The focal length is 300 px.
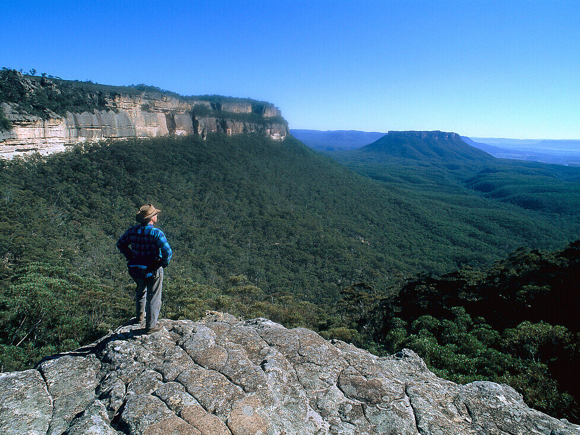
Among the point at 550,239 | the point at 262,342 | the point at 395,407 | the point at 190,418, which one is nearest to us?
the point at 190,418

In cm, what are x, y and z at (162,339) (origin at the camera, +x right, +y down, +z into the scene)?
(-253, 240, 581)

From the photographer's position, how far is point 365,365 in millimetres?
5851

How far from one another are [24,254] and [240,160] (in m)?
45.7

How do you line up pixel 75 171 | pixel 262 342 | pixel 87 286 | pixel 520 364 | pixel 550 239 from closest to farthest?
pixel 262 342, pixel 520 364, pixel 87 286, pixel 75 171, pixel 550 239

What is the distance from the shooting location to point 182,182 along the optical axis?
155 feet

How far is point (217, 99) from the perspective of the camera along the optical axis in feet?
252

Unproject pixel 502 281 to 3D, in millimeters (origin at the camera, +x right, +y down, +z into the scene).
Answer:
(14701, 4439, 20875)

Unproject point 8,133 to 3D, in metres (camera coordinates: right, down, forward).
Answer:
(-27.50, -8.16, 28.31)

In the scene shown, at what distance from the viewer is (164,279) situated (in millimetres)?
25394

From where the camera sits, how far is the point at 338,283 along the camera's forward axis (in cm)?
3799

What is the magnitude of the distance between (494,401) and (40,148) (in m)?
42.4

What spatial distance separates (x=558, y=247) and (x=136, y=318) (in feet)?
239

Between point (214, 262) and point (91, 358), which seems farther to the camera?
point (214, 262)

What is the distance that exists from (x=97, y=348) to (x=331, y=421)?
14.7 ft

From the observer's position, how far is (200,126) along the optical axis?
6042cm

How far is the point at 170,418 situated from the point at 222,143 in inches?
2500

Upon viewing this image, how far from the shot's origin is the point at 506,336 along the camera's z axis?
1194cm

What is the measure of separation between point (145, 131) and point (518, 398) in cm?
5547

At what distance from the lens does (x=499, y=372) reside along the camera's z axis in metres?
9.60

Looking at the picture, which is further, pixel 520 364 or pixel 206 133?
pixel 206 133

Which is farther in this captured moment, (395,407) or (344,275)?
(344,275)

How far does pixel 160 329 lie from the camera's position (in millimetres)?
6149
